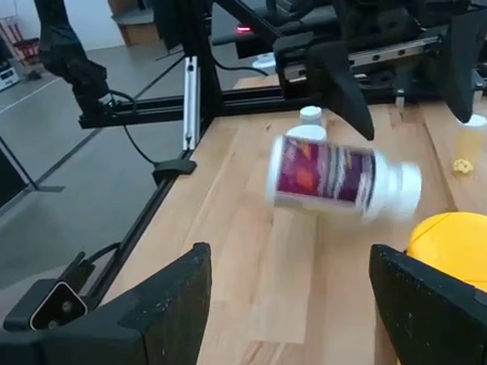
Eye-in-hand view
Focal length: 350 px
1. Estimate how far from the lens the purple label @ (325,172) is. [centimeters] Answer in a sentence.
Its depth is about 26.3 centimeters.
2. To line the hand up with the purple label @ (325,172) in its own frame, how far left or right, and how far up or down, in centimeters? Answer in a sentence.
Shift 3.5 centimeters right and 2.0 centimeters down.
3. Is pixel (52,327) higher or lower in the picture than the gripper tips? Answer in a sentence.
Pixel (52,327) is lower in the picture.
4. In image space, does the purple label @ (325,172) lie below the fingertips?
No.
